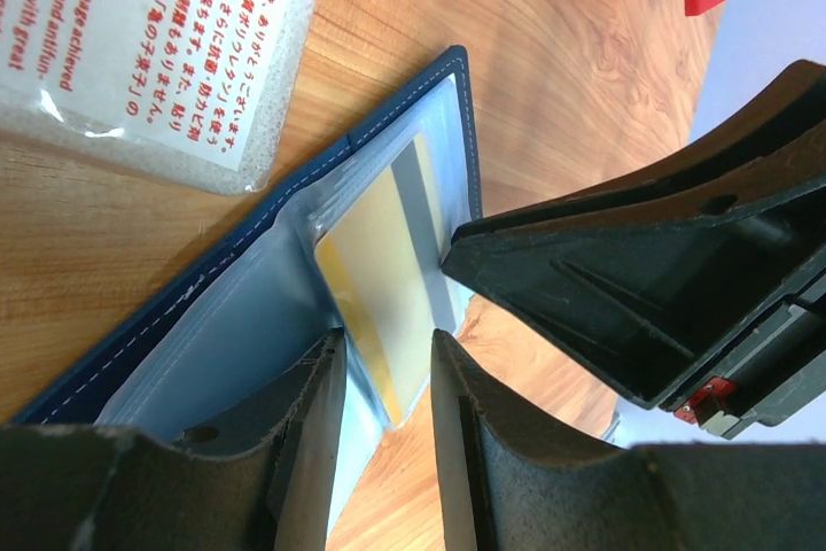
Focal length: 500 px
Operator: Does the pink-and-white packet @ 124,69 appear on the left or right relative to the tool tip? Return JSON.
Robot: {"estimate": "left"}
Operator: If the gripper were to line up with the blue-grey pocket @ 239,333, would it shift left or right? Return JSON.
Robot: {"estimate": "left"}
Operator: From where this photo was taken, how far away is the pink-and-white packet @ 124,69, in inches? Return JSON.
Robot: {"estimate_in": 2.4}
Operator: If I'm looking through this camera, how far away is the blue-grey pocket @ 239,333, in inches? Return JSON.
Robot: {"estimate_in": 4.6}
